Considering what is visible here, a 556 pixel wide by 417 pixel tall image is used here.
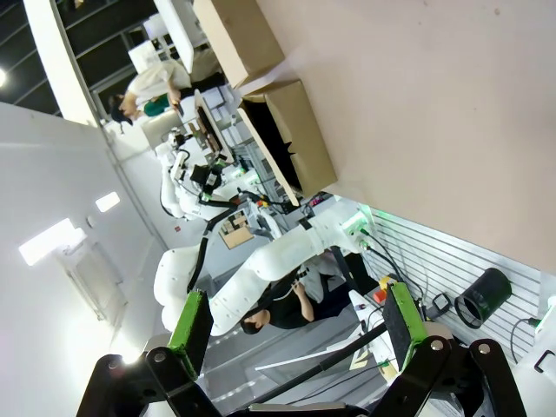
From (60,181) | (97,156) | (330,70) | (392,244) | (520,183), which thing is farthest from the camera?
(97,156)

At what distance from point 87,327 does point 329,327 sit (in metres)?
2.925

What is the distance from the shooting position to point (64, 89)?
4767 mm

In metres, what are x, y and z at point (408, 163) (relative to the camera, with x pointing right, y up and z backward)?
(0.184, 0.074, -0.419)

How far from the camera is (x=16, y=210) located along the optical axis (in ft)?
6.539

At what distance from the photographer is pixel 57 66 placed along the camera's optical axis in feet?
15.075

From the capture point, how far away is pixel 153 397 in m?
0.092

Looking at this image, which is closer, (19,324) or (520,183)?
(520,183)

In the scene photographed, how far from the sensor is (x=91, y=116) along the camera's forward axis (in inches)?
201.22

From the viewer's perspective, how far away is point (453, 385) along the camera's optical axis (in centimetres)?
8.3

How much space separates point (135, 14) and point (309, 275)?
19.676 feet

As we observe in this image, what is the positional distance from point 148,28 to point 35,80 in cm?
254.5

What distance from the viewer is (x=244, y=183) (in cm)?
250.4

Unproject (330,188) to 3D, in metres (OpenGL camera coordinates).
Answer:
(0.128, 0.067, -0.768)

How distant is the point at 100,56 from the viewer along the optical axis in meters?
5.106

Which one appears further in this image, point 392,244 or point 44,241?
point 44,241

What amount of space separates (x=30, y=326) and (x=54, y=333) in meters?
0.255

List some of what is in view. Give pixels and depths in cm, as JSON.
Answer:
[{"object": "box", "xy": [295, 140], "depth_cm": 62.7}]
